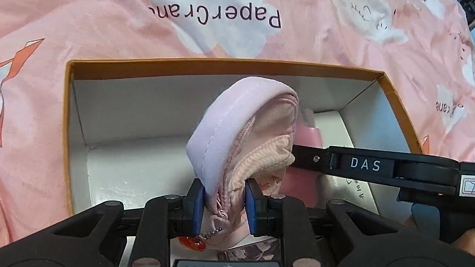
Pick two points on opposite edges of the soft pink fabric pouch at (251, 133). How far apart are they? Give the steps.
True span: about 7.5 cm
Endpoints: (207, 209), (281, 82)
Span in the image = sqrt((281 - 207)^2 + (209 - 82)^2) = 147 px
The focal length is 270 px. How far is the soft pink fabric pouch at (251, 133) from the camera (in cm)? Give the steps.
Distance = focal length * true span / span in the image = 270 * 7.5 / 147 = 13.8 cm
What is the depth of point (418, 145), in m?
0.231
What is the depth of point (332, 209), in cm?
9.1
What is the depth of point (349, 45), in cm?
37.4
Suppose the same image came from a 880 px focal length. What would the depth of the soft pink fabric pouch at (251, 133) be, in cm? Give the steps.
Distance = focal length * true span / span in the image = 880 * 7.5 / 147 = 44.9 cm
